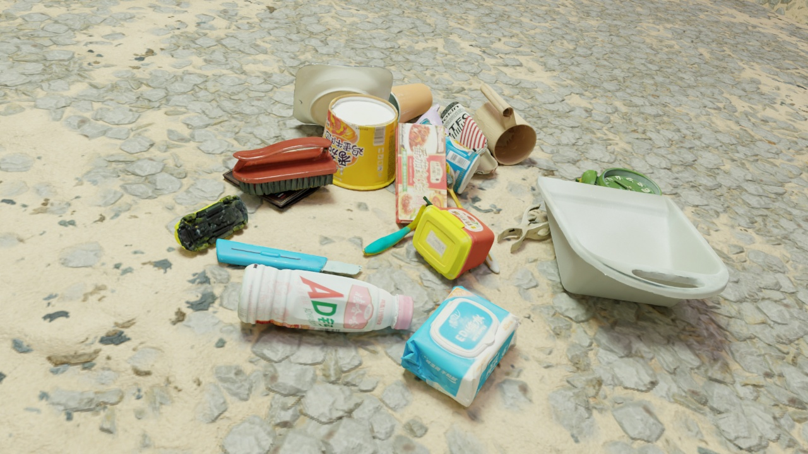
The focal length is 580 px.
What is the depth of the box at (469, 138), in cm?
103.8
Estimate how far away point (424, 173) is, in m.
0.86
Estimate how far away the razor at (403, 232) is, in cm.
81.7
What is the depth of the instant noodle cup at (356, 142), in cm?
93.0
